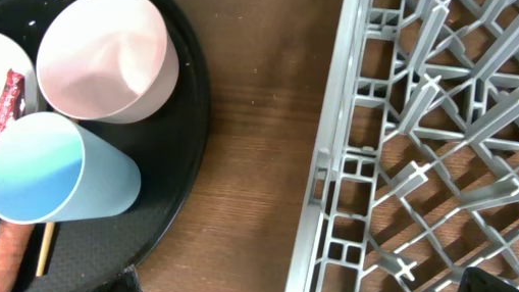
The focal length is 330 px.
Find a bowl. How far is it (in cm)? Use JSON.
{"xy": [105, 54], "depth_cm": 31.7}
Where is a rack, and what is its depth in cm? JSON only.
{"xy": [481, 132], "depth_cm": 23.2}
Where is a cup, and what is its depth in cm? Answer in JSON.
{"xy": [54, 173], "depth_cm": 25.5}
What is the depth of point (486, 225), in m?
0.235
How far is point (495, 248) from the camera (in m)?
0.231
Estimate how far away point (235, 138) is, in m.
0.292
